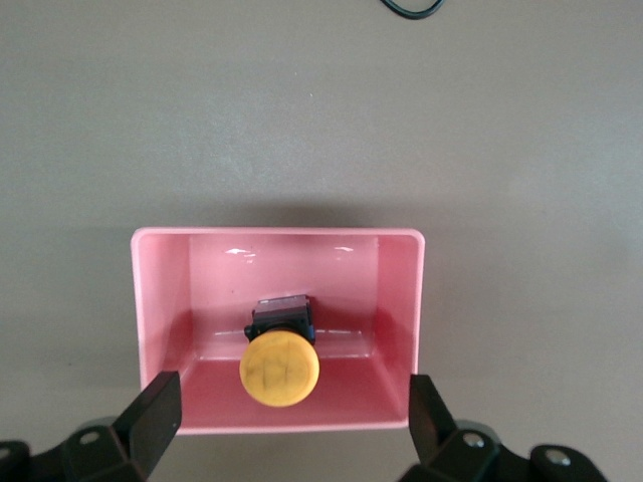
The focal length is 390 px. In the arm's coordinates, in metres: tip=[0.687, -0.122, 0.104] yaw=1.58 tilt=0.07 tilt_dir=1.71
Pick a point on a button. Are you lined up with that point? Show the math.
Button: pixel (279, 368)
Going straight down, the gripper lands at: (297, 359)
Error right in the image ≈ -0.009 m
Error up in the image ≈ -0.004 m
Image right, in the arm's axes = (cos(yaw), sin(yaw)) = (cos(1.58), sin(1.58)) = (-0.009, 1.000)
Image up, in the arm's axes = (-sin(yaw), cos(yaw)) = (-1.000, -0.009)
Move = error right × image right + error up × image up = -0.009 × (-0.009, 1.000) + (-0.004) × (-1.000, -0.009) = (0.004, -0.009) m
New position = tip + move = (0.687, -0.122) + (0.004, -0.009) = (0.691, -0.131) m
Length of the move = √(0.004² + (-0.009)²) = 0.010 m
Lined up (within 0.02 m)? 0.010 < 0.02, so yes
